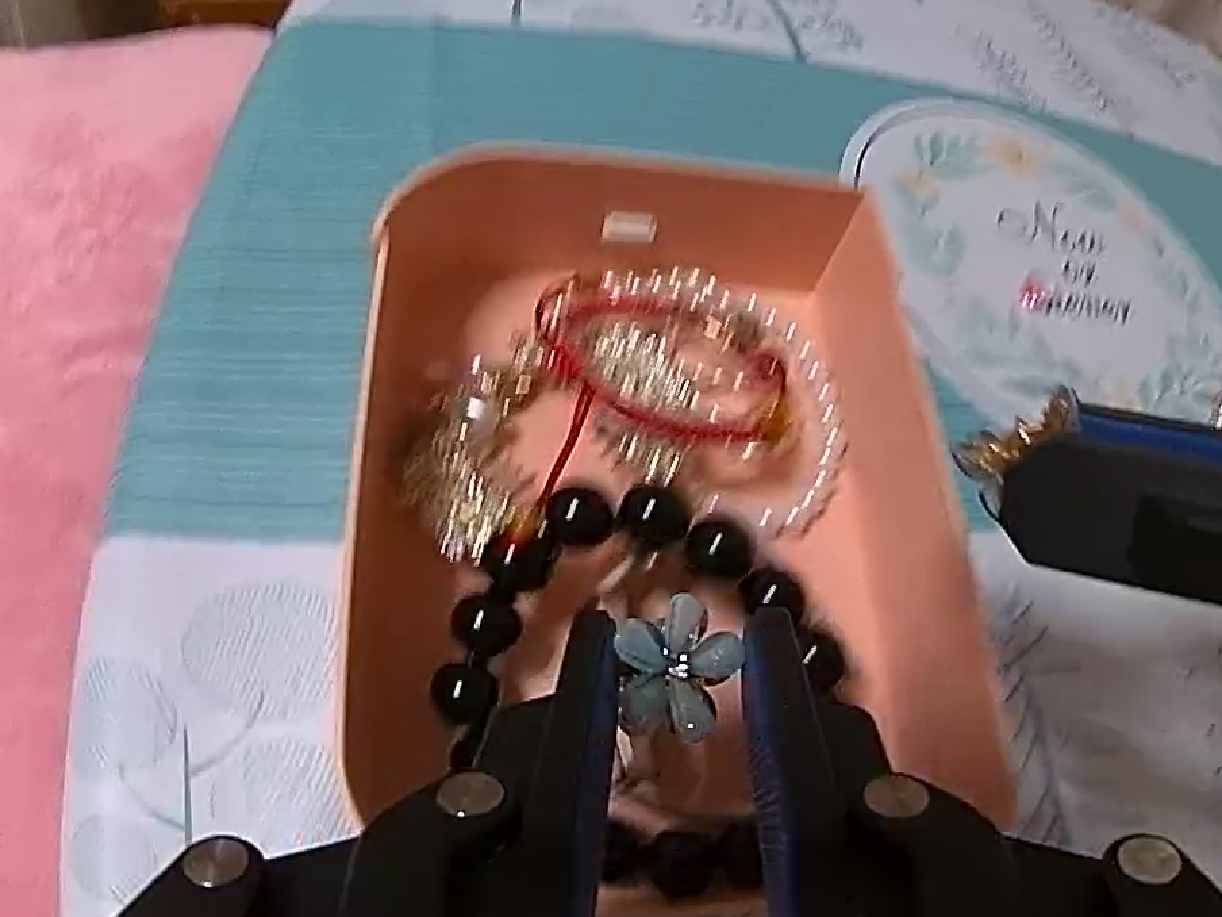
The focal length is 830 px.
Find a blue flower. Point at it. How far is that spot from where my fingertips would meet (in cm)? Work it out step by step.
Where the fingertips would meet: pixel (664, 647), depth ≈ 13.1 cm
Blue flower: pixel (667, 656), depth ≈ 13.4 cm
Ahead = object depth - fingertip depth = 13.4 - 13.1 = 0.3 cm
Right of the fingertips ≈ 0.0 cm
Down from the fingertips ≈ 0.3 cm
Straight-line distance = √(ahead² + right² + down²) = √(0.3² + 0.0² + 0.3²) = 0.4 cm
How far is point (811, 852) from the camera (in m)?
0.07
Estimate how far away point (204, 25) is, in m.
0.98
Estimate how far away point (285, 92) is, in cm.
26.8
